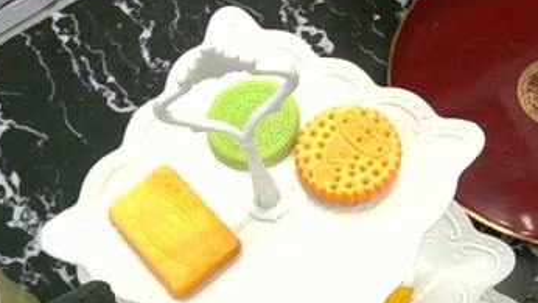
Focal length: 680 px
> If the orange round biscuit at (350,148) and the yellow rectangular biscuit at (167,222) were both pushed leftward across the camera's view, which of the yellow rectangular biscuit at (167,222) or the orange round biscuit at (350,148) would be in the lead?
the yellow rectangular biscuit
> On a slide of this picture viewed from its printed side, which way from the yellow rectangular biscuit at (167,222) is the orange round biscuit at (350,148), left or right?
right
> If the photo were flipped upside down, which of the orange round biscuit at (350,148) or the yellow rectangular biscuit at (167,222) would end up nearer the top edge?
the yellow rectangular biscuit
